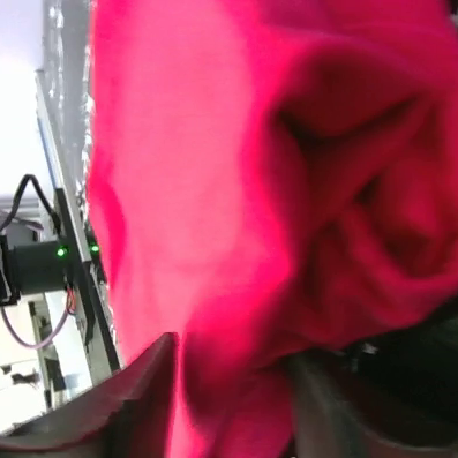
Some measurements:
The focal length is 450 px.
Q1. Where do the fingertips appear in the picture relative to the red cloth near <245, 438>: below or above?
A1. above

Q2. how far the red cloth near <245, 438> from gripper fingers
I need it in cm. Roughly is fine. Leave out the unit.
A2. 3

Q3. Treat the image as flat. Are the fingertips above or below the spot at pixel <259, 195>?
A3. below

